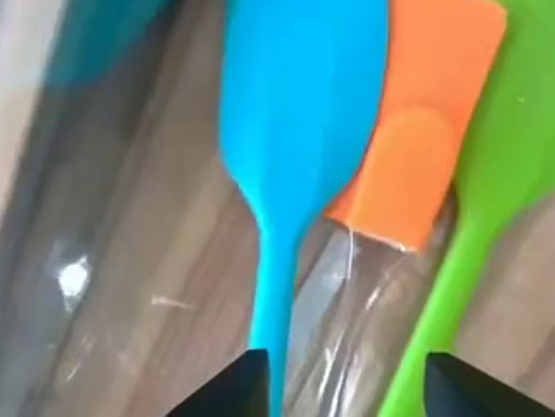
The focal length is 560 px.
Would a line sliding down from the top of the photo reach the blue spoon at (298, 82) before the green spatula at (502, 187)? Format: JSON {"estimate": "yes"}
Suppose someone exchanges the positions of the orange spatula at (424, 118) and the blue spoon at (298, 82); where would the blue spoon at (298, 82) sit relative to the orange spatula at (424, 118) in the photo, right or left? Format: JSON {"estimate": "right"}
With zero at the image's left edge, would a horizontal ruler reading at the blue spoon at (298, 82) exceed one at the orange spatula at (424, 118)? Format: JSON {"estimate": "no"}
